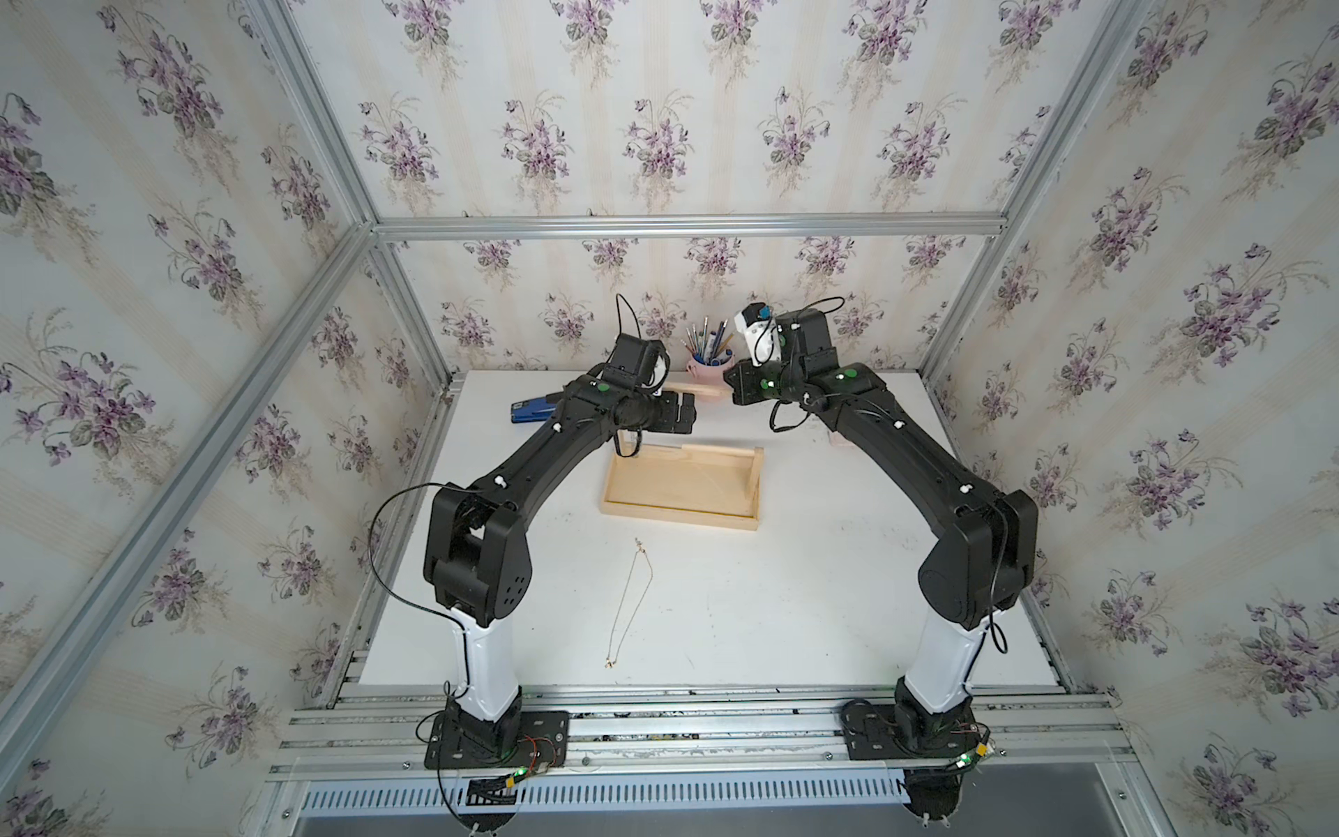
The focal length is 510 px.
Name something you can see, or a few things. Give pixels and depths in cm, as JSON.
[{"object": "long gold necklace", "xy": [618, 613], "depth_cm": 86.7}, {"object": "pens in pink cup", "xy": [706, 346], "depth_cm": 113.8}]
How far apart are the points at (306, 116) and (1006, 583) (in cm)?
113.7
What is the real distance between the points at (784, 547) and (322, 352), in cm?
87.4
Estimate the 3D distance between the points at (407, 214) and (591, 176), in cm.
35.2
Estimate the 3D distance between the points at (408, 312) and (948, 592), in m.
1.09
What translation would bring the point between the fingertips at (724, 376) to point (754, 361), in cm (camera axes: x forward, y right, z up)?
-10.9, 3.3, 1.2
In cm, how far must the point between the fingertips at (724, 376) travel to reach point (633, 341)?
22.0
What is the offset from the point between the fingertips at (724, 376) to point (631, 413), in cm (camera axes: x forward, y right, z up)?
-19.6, -14.1, -6.7
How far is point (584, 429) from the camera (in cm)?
60.1
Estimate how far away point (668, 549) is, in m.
0.95
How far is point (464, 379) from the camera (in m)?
1.22
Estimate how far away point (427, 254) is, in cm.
101.4
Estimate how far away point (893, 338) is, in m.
1.22
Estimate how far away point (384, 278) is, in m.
1.01
